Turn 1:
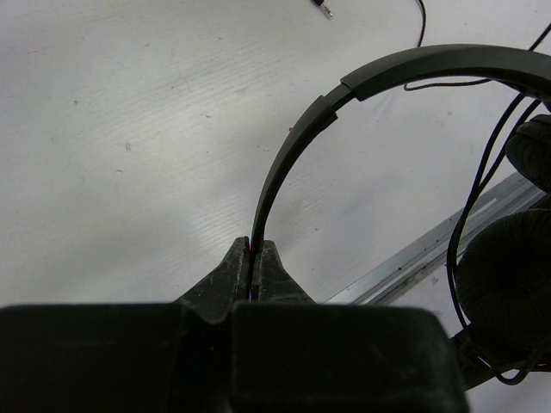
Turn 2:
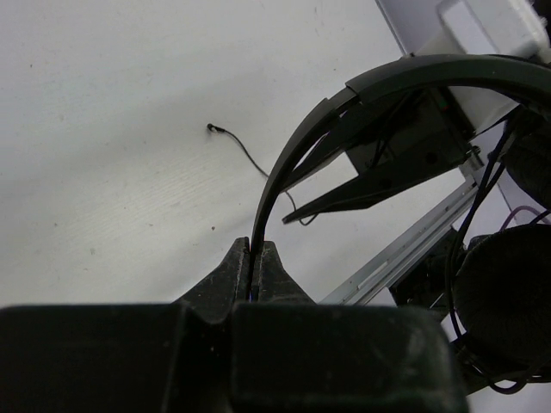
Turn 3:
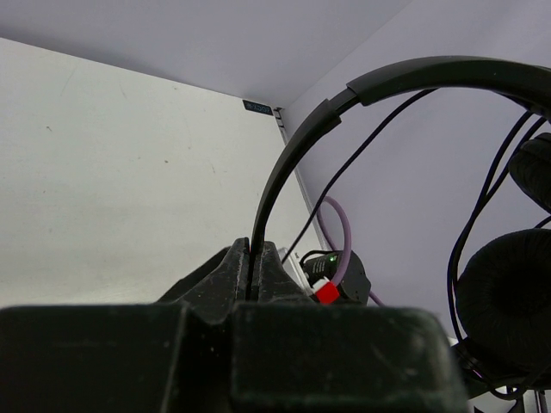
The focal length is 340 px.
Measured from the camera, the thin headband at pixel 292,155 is 4.4 inches away.
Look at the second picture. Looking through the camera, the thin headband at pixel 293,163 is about 4.4 inches away.
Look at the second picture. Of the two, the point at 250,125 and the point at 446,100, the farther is the point at 250,125.
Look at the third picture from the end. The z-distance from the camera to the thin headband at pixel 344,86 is 4.1 inches.
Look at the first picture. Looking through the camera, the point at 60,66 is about 9.2 inches away.
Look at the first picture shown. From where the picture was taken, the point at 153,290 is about 10.5 inches away.
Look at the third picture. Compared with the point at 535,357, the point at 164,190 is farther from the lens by 20.1 inches.
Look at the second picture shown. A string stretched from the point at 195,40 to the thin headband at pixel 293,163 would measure 16.7 inches.
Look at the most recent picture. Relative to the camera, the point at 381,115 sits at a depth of 33.1 inches.
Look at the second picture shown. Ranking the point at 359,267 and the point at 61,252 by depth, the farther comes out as the point at 359,267.
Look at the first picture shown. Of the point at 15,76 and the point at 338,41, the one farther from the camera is the point at 338,41.
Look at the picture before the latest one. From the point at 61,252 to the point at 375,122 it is 12.8 inches.
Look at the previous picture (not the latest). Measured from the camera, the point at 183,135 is 16.9 inches away.
